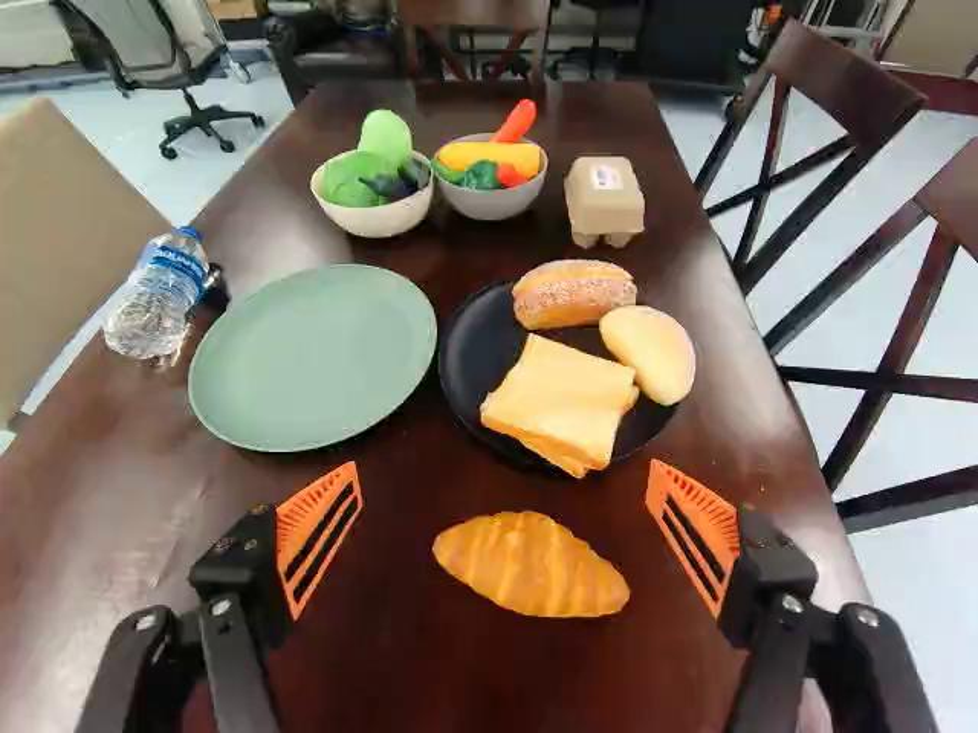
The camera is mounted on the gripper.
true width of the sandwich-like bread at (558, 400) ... 0.11 m
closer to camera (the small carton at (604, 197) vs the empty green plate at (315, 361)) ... the empty green plate
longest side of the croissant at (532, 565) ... 0.12 m
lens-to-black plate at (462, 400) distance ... 0.36 m
